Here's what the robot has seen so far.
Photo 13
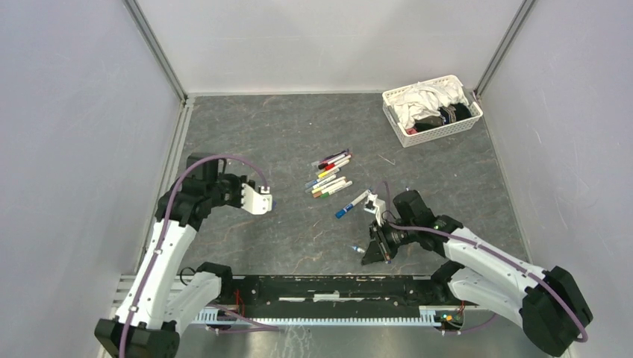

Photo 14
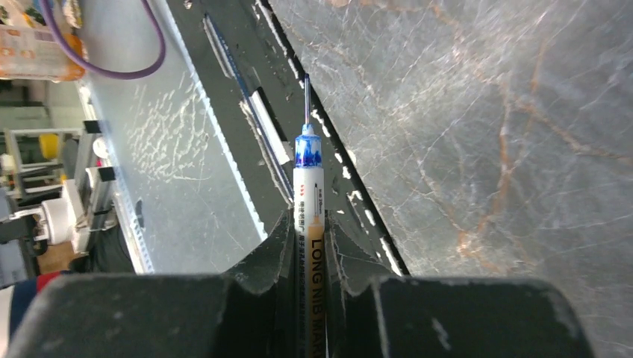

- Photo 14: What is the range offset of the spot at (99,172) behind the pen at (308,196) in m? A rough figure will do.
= 0.49
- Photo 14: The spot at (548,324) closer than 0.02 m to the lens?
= No.
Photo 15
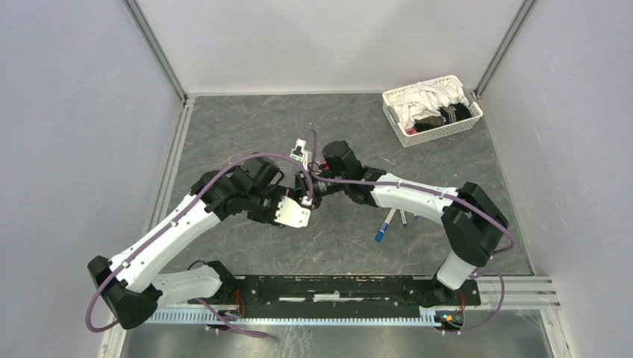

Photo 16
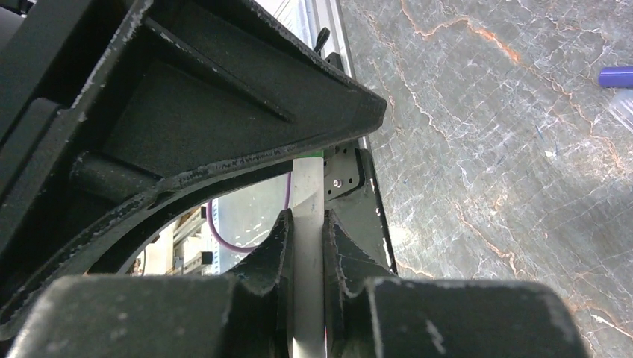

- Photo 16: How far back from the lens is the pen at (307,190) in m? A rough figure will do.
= 0.13
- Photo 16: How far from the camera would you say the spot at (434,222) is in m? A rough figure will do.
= 0.30
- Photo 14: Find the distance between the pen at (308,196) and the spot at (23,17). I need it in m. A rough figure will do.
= 0.75
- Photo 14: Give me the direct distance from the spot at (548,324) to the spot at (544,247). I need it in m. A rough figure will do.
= 0.14
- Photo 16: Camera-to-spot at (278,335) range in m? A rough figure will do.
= 0.07
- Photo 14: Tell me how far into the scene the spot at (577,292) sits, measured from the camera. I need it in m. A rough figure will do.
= 0.14
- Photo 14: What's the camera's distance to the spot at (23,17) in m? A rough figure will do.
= 0.57
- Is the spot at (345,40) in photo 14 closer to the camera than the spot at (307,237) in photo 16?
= No.
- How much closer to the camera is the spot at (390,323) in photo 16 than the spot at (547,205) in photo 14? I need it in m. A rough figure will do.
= 0.11
